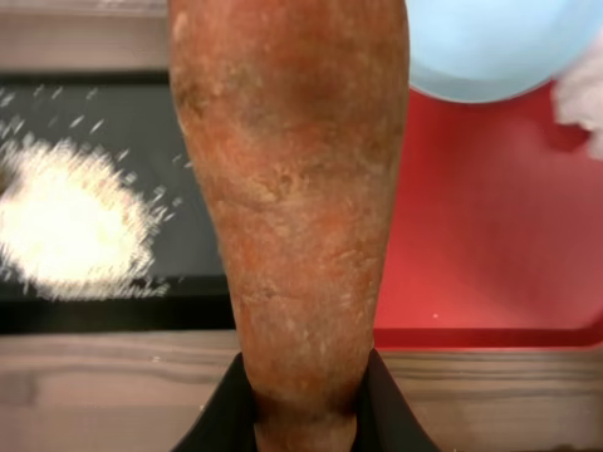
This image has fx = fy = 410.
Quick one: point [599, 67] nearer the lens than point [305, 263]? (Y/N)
N.

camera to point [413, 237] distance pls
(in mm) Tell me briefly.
The depth of point [413, 237] is 332 millimeters.

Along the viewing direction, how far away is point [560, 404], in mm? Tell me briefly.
Seen from the camera, point [560, 404] lies at a depth of 406 millimeters.

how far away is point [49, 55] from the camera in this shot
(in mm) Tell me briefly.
The distance from the camera to point [49, 55] is 274 millimeters.

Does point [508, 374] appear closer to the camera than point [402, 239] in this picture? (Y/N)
N.

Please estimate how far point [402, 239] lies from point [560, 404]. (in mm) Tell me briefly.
Measured point to point, point [402, 239] and point [560, 404] are 262 millimeters apart.

